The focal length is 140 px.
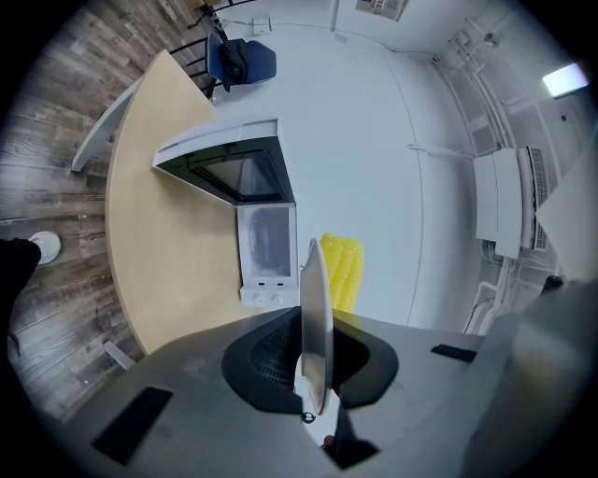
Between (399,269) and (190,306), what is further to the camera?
(399,269)

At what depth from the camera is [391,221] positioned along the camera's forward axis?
3.300 feet

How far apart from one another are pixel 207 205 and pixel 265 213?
20.4 centimetres

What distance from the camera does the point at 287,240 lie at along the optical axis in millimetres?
520

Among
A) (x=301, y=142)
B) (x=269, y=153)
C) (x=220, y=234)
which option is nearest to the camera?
(x=269, y=153)

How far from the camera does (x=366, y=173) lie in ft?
3.147

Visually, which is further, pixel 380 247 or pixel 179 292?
pixel 380 247

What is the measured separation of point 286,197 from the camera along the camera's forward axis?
0.418m

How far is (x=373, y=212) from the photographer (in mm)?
998

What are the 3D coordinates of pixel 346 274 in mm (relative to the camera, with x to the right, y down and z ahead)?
(36, 29, 109)

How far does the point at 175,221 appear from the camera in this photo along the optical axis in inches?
9.21

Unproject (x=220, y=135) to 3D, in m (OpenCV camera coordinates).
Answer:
(-0.111, -0.140, 0.152)

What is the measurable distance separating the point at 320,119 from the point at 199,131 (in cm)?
112.1

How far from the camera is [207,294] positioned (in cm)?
33.1

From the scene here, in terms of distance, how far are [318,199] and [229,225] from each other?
2.264ft

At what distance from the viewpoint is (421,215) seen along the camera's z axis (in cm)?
99.5

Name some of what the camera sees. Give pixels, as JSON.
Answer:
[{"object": "round white plate", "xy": [316, 327]}]

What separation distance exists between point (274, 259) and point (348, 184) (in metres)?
0.791
